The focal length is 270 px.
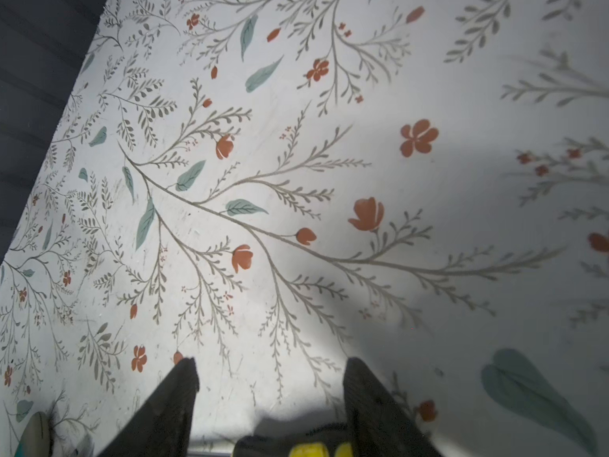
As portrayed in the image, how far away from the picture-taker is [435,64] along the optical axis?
0.436 ft

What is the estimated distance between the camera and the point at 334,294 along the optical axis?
5.20 inches

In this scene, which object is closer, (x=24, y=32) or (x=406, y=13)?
(x=406, y=13)

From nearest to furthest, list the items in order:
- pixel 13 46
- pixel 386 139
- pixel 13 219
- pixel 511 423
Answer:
pixel 511 423 < pixel 386 139 < pixel 13 46 < pixel 13 219

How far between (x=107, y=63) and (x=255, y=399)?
1.132 ft

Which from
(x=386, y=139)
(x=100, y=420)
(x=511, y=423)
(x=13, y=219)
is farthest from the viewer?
(x=13, y=219)

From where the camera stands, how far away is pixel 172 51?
0.719ft

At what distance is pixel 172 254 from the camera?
0.18 m

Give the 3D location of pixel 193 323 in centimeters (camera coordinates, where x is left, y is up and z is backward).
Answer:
(7.1, -5.6, -16.1)

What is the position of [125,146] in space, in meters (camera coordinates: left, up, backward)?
(0.166, 0.071, -0.224)

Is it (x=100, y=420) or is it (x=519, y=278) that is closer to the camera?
(x=519, y=278)

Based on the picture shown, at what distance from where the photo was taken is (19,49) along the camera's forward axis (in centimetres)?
27.2

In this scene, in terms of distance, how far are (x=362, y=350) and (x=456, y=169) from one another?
84 millimetres

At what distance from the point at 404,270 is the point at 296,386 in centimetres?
7.3

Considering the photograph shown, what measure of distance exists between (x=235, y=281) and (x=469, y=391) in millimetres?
116

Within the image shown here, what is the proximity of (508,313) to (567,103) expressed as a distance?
0.253ft

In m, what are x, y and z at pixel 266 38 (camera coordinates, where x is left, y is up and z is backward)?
(0.027, 0.123, -0.178)

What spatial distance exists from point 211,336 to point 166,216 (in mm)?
90

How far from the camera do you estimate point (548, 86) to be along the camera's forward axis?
11.5 cm

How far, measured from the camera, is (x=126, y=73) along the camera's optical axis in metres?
0.24

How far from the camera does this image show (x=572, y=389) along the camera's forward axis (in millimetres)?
99

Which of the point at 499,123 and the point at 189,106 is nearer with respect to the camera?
the point at 499,123

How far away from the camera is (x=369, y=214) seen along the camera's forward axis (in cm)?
13.2
